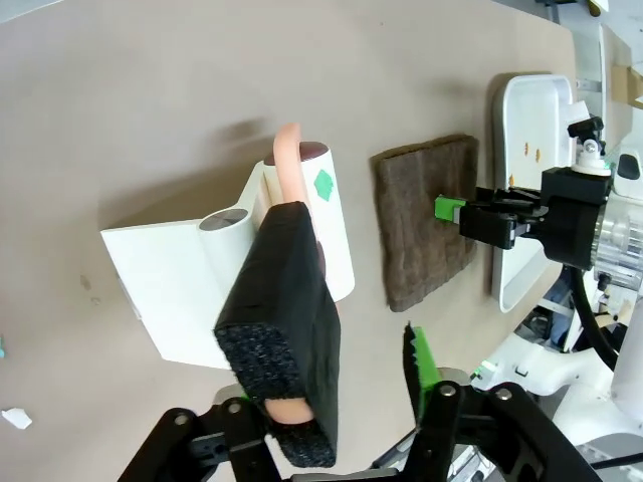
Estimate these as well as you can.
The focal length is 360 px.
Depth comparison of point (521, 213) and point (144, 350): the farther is point (521, 213).
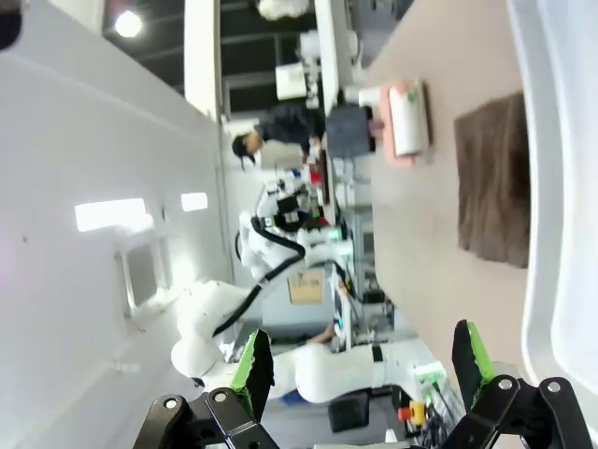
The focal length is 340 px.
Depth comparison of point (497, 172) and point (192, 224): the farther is point (192, 224).
